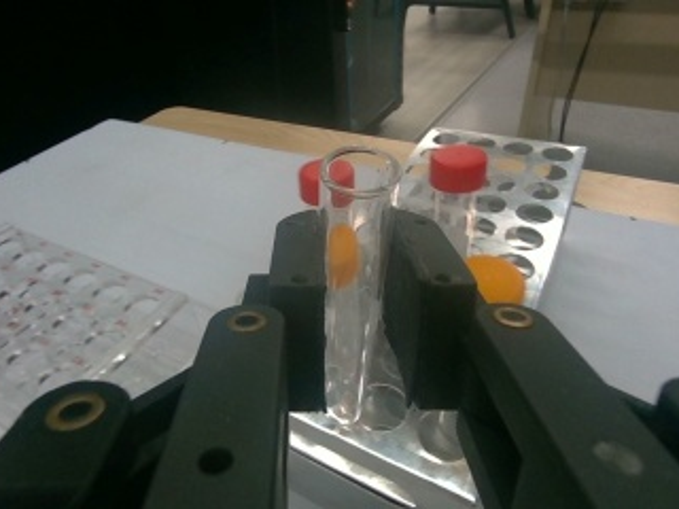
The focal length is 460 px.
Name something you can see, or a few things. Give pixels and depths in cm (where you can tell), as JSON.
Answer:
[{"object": "clear test tube", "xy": [357, 185]}, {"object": "metal rack", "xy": [535, 177], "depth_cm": 27.7}, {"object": "orange-capped tube", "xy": [495, 278], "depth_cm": 13.1}]

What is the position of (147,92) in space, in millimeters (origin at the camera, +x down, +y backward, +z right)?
(-389, -1081, -460)

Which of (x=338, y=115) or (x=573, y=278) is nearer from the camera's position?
(x=573, y=278)

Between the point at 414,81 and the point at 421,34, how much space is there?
0.98 meters

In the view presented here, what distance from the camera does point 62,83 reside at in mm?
890

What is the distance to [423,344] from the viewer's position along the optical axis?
0.08 meters

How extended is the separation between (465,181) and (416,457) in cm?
9.7

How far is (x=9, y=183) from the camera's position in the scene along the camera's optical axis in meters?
0.48

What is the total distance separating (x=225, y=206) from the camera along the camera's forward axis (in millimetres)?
414

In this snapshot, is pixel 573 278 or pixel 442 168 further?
pixel 573 278

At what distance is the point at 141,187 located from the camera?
17.77 inches

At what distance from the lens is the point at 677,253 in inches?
12.99

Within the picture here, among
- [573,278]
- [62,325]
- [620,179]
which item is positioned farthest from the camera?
[620,179]

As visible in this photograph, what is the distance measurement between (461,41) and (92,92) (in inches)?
111.15

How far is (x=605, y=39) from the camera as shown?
4.117ft

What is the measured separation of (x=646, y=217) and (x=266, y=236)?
0.32 m

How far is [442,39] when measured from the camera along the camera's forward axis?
10.590ft

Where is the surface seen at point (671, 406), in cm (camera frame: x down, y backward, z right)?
(1.9, -6.0, 4.2)
